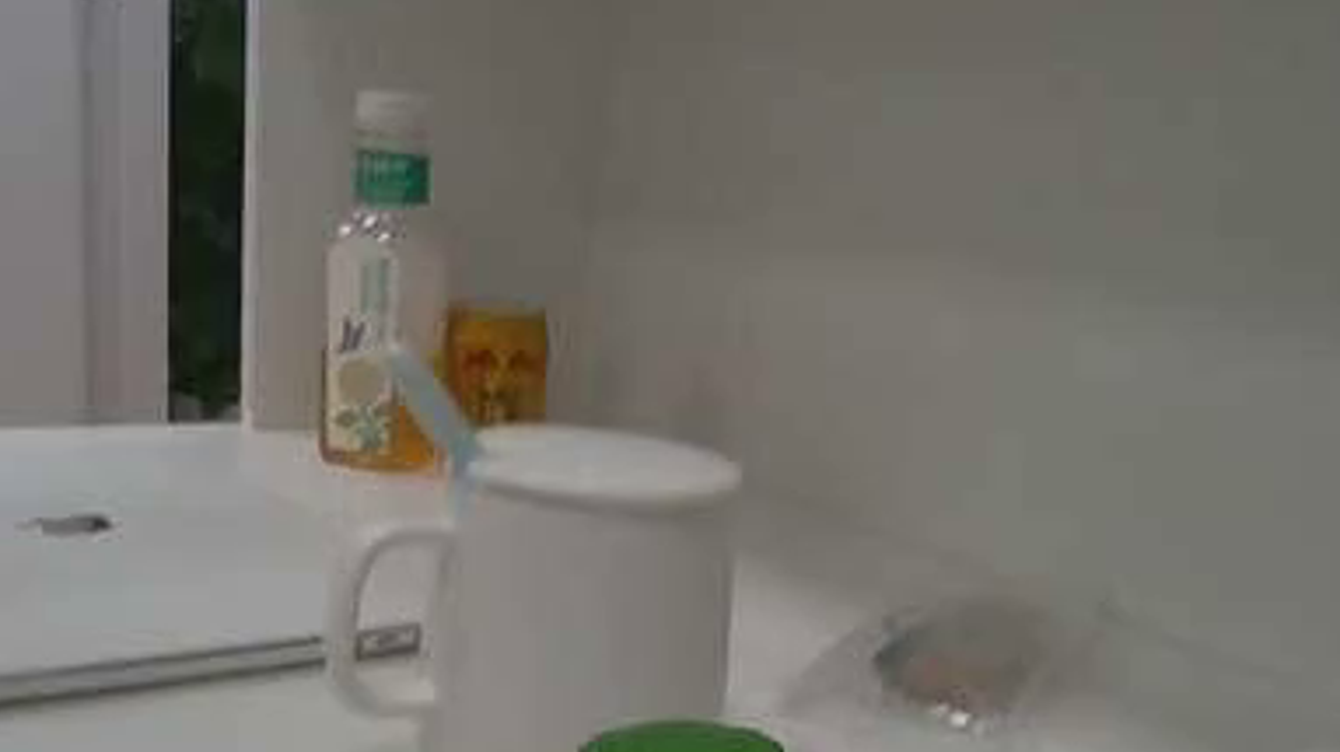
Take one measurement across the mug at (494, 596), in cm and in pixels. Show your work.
True size ~ 11.0 cm
Opposite edges: (348, 554), (724, 664)
Apparent size = sqrt((724 - 348)**2 + (664 - 554)**2) = 392 px
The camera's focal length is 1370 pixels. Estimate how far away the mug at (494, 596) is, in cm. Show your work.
Depth = focal length * true size / apparent size = 1370 * 11.0 / 392 = 38.4 cm
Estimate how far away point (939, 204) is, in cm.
69.3
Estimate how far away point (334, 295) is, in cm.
75.9
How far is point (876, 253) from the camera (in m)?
0.732
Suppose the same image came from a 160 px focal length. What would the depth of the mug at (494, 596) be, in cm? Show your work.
Depth = focal length * true size / apparent size = 160 * 11.0 / 392 = 4.5 cm
